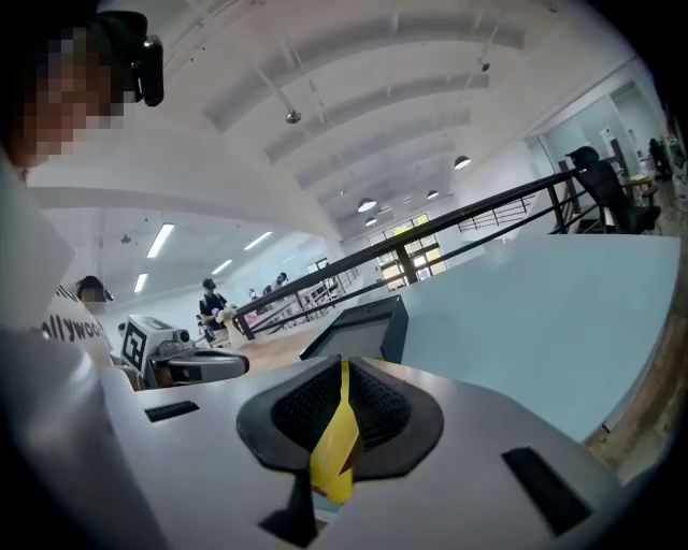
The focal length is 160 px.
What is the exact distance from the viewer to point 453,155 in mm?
4017

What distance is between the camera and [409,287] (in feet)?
2.39

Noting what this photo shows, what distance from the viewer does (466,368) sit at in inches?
7.78

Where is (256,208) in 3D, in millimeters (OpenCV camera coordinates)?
(-1279, -953, 2099)

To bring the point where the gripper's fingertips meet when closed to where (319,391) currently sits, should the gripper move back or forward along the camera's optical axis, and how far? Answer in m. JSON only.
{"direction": "back", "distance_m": 0.029}

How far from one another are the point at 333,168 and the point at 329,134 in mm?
1004

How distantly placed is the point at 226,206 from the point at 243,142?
5.254 ft

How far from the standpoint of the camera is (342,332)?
1.319 feet

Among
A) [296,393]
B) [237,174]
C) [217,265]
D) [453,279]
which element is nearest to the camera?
[296,393]

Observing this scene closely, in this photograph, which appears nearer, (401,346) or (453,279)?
(401,346)

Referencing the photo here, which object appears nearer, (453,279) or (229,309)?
(453,279)

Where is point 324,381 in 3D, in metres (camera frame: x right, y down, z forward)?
(-0.012, 0.061, 0.082)

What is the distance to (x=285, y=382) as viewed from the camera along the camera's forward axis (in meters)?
0.07

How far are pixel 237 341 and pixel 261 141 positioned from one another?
3271 mm

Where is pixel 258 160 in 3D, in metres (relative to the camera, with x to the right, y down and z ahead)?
(-1.587, -2.106, 2.433)

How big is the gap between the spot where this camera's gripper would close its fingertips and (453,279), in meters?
0.64

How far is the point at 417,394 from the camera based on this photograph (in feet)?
0.19

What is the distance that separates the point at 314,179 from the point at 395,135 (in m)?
2.36

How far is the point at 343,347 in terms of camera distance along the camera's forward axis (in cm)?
32.9

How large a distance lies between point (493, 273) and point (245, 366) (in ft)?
2.30

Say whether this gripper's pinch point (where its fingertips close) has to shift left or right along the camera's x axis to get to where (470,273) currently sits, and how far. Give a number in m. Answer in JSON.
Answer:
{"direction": "right", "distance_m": 0.498}

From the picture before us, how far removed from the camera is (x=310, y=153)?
3.02 metres

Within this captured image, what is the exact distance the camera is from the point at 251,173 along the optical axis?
2.16 m

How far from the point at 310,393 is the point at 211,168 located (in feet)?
7.92

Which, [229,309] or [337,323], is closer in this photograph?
[337,323]

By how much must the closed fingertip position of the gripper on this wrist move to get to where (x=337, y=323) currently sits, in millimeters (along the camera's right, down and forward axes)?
(-14, 84, 332)

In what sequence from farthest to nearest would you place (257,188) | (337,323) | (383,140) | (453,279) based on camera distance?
(383,140)
(257,188)
(453,279)
(337,323)
